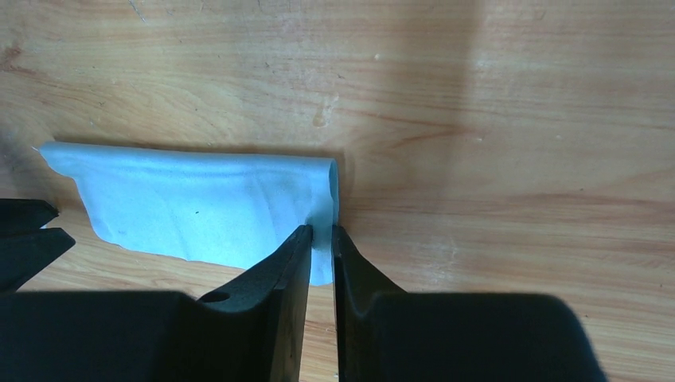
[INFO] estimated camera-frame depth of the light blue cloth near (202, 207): 15.8 centimeters
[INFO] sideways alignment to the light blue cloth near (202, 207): left by 5.5 centimeters
